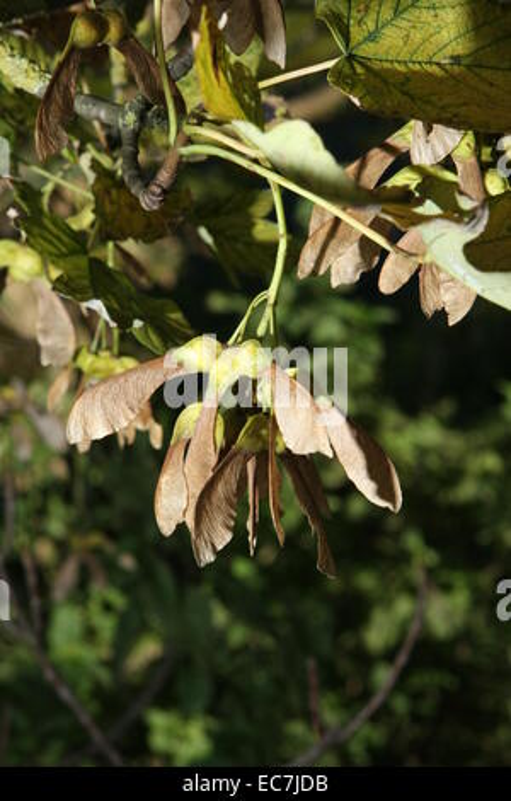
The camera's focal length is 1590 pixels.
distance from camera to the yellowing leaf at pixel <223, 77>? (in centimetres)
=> 44.0 cm.
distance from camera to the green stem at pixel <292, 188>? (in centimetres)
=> 46.8 cm.
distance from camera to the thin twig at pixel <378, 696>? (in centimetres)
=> 92.3 cm.
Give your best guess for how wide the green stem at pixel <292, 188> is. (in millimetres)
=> 3 mm.
